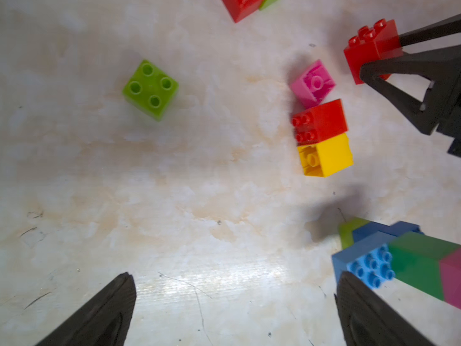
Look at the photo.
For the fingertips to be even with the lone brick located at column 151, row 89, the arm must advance 11 cm.
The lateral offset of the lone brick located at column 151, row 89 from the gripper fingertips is 6 cm to the left.
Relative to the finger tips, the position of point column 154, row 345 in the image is lower.
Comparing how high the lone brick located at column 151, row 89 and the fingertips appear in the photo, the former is higher.
